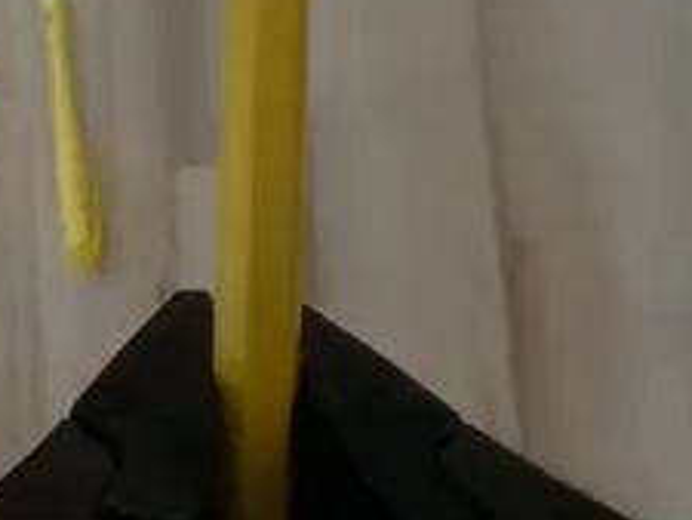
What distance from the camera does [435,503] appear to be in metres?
0.066

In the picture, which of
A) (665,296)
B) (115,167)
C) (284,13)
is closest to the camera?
(284,13)

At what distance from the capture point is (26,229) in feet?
1.481

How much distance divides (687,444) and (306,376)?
356 millimetres

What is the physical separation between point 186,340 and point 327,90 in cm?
34.9

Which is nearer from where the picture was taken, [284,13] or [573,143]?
[284,13]

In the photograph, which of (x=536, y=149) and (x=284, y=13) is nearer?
(x=284, y=13)

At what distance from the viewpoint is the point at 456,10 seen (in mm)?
422

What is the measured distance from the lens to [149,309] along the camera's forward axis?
1.455 feet

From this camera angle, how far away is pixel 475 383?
0.423m

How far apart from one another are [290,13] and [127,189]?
0.374 meters

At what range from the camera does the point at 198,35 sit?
438 millimetres

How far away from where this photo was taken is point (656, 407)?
0.414 metres

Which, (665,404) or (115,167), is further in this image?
(115,167)

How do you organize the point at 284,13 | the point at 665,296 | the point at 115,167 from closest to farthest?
the point at 284,13, the point at 665,296, the point at 115,167

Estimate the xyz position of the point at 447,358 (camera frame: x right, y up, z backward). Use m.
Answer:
(0.039, -0.039, -0.425)

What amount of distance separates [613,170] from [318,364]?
346mm

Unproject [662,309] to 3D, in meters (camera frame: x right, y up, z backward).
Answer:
(0.118, -0.018, -0.413)

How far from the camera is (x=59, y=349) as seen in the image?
17.71 inches

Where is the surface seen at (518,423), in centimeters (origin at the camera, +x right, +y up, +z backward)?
(6.5, -6.4, -42.1)

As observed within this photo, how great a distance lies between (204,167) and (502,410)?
0.524ft

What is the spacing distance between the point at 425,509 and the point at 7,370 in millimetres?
422

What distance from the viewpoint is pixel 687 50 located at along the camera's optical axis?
0.410 meters
